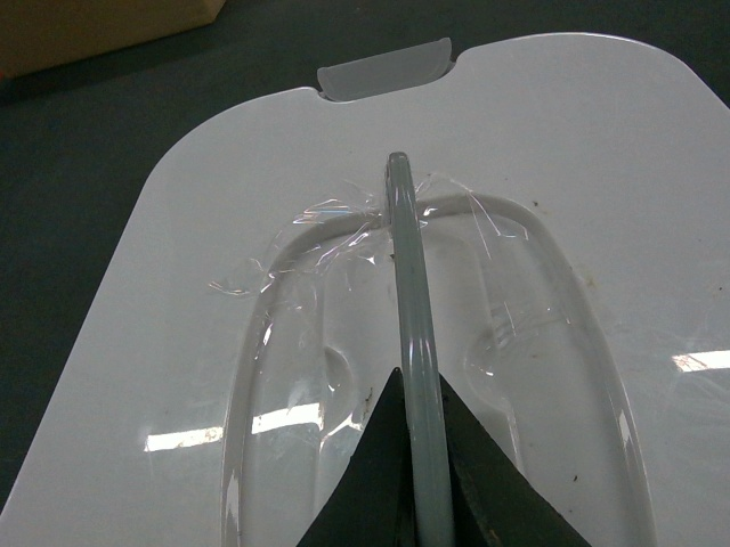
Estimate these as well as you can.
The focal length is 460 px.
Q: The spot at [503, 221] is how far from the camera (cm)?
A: 14
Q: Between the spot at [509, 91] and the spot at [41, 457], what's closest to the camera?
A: spot at [41, 457]
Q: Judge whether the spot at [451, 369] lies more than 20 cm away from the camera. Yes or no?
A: No.
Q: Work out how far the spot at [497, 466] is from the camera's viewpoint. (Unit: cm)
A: 7
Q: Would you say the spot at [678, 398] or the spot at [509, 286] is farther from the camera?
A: spot at [509, 286]
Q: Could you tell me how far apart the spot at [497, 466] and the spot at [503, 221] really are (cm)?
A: 9
